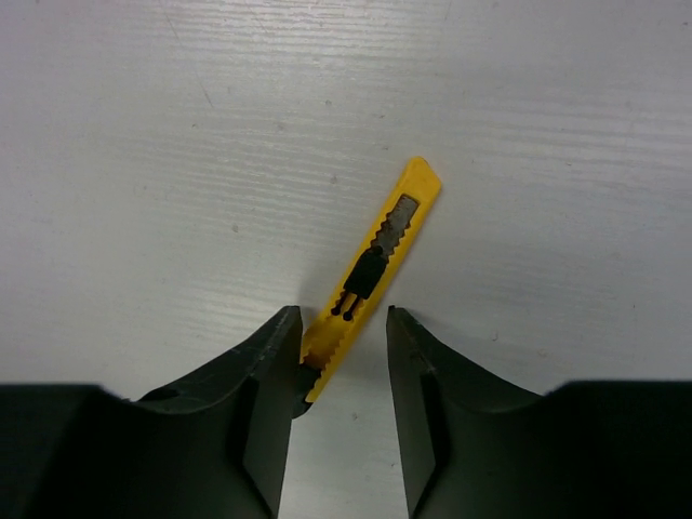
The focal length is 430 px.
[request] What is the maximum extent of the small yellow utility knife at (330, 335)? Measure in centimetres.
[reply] roughly 9.1 cm
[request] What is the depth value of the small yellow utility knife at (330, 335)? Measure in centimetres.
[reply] roughly 15.1 cm
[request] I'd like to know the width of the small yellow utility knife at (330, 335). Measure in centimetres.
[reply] roughly 1.4 cm
